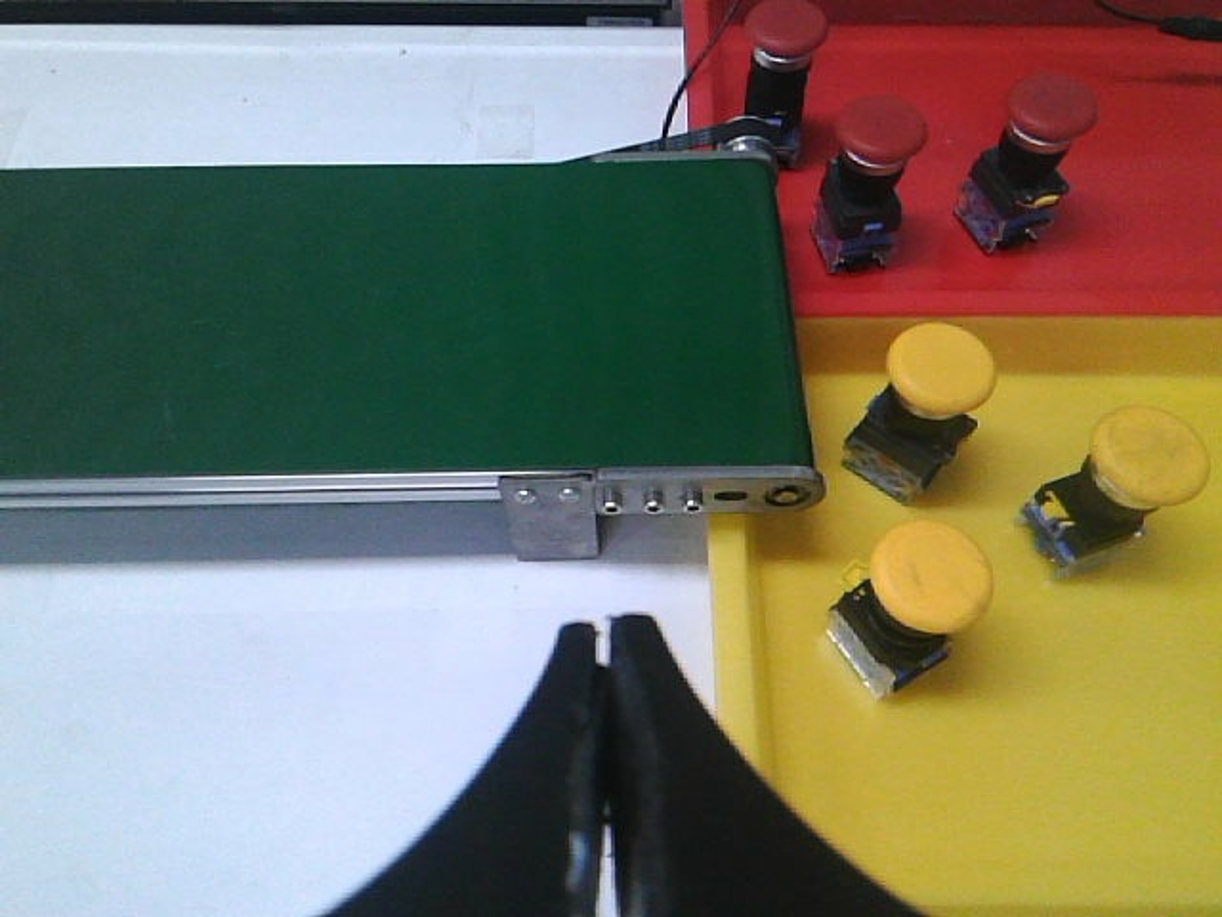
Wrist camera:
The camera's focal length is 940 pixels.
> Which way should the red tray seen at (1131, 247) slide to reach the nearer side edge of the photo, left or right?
Right
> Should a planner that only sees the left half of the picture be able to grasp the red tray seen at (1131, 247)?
No
